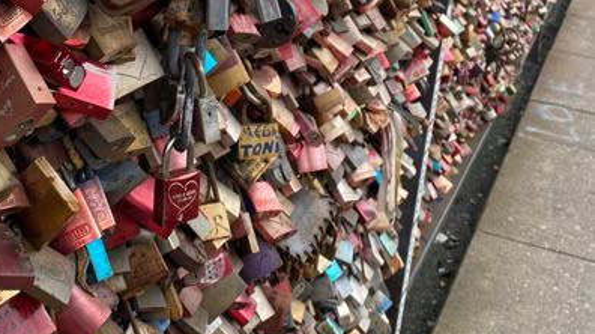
Estimate, in the real 3D scene, the distance from pixel [154, 42] to the small padlock with red heart at [176, 191]. -> ~0.11 m
What is the depth value of the small padlock with red heart at [176, 191]? -> ~0.98 m
I want the one farther from the camera, pixel [50, 48] or pixel [152, 116]. -> pixel [152, 116]
What depth would a depth sensor at the camera report for pixel [154, 42]? -> ~0.96 m
In this picture, how far from the camera is pixel [131, 227]? -> ~0.97 m
Not the pixel distance, the real one: how far is pixel [50, 48] from pixel [152, 116]? -> ~0.15 m
